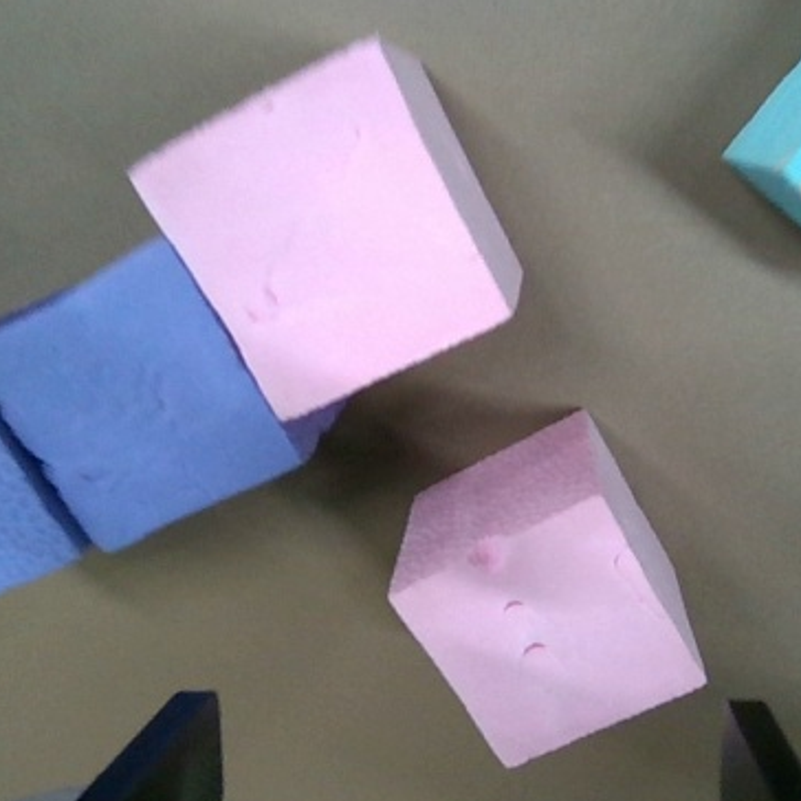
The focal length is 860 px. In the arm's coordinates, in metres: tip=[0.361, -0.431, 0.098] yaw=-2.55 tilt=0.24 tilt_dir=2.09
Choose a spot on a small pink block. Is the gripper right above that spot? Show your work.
Small pink block: pixel (535, 588)
Going straight down, the gripper lands at: (487, 607)
Offset right in the picture ≈ 0.012 m
Offset up in the picture ≈ 0.005 m
Picture right, in the arm's axes = (cos(yaw), sin(yaw)) = (cos(-2.55), sin(-2.55)) = (-0.830, -0.558)
Picture up, in the arm's axes = (-sin(yaw), cos(yaw)) = (0.558, -0.830)
Move = offset right × picture right + offset up × picture up = 0.012 × (-0.830, -0.558) + 0.005 × (0.558, -0.830) = (-0.007, -0.011) m
New position = tip + move = (0.361, -0.431) + (-0.007, -0.011) = (0.354, -0.442) m
Length of the move = √((-0.007)² + (-0.011)²) = 0.013 m
Lined up (within 0.02 m)? 0.013 < 0.02, so yes
